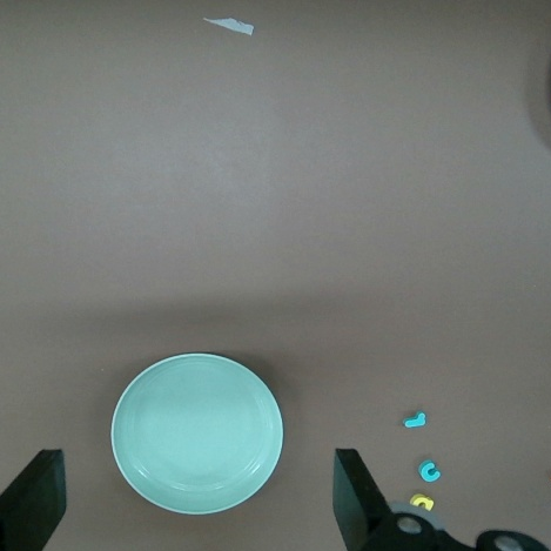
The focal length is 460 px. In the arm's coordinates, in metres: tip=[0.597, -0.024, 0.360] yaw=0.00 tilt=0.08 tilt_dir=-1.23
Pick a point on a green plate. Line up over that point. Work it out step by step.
Green plate: at (197, 423)
Going straight down, the gripper lands at: (211, 289)
Error right in the picture ≈ -0.020 m
Error up in the picture ≈ -0.162 m
Picture right, in the arm's axes = (cos(yaw), sin(yaw)) = (cos(0.00), sin(0.00)) = (1.000, 0.000)
Picture up, in the arm's axes = (-sin(yaw), cos(yaw)) = (0.000, 1.000)
Move = error right × picture right + error up × picture up = -0.020 × (1.000, 0.000) + (-0.162) × (0.000, 1.000) = (-0.020, -0.162) m
Target = tip + move = (0.597, -0.024) + (-0.020, -0.162) = (0.577, -0.186) m
Distance to move = √((-0.020)² + (-0.162)²) = 0.163 m
Lined up already (within 0.02 m)? 0.163 ≥ 0.02, so no
